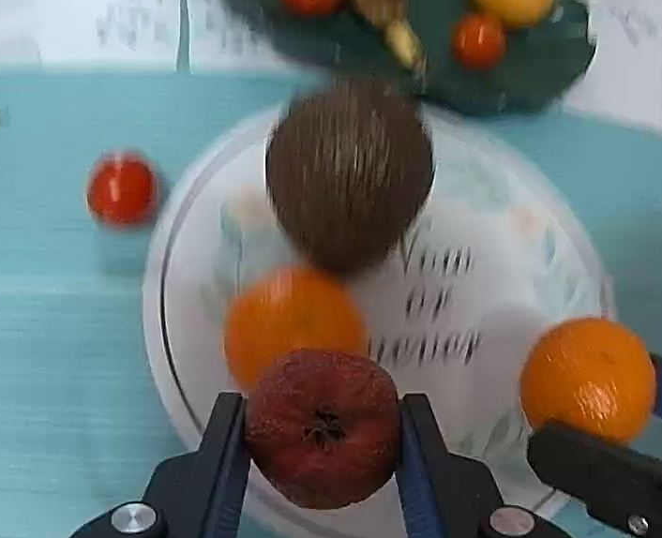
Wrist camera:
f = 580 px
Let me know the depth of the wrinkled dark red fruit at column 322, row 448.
That's 10.3 cm.
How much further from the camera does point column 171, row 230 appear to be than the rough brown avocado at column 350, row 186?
That's about 3.0 cm.
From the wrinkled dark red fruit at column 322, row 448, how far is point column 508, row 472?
roughly 12.9 cm
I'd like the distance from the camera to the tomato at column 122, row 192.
I'd estimate 19.4 cm.
